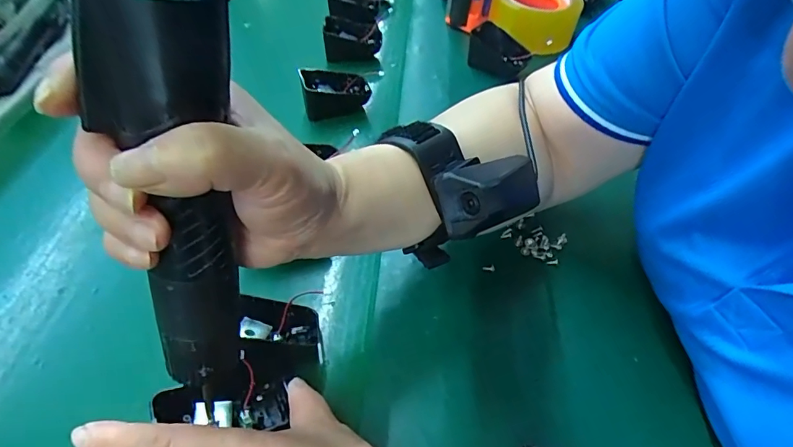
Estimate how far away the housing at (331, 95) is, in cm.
47.5
